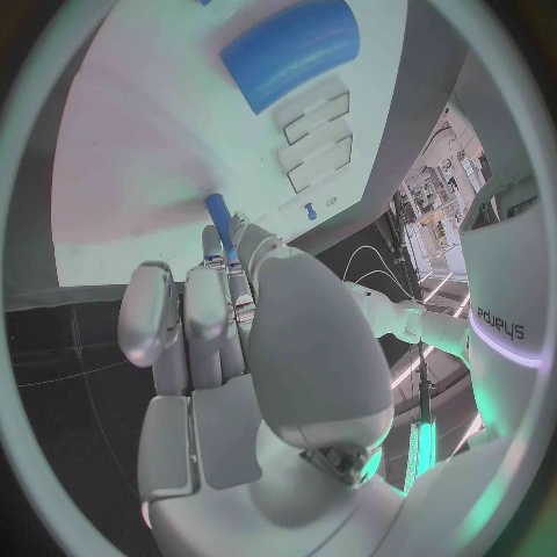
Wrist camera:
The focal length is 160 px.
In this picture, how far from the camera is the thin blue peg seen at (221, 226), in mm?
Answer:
The thin blue peg seen at (221, 226) sits about 131 millimeters away.
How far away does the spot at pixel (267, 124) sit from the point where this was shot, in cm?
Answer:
Close to 10 centimeters.
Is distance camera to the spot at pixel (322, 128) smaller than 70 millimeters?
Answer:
no
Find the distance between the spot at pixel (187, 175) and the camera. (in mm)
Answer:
The spot at pixel (187, 175) sits about 106 millimeters away.
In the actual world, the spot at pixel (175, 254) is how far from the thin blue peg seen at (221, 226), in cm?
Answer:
The distance is about 12 centimeters.
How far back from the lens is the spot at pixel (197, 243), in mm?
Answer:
Roughly 203 millimeters from the viewpoint.
